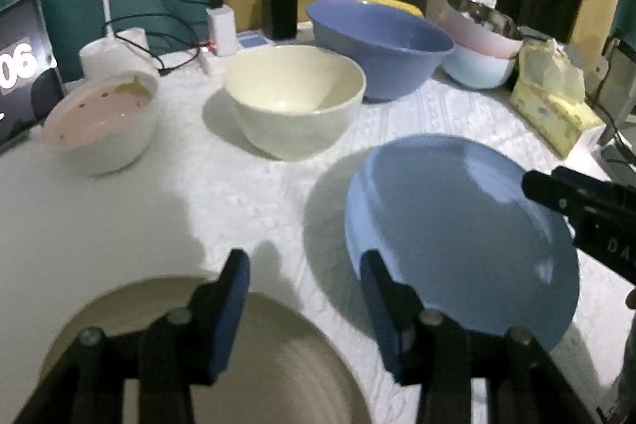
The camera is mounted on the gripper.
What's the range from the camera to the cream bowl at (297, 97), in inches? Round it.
12 in
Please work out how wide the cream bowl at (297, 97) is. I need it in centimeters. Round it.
10 cm
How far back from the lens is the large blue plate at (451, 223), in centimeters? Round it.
22 cm
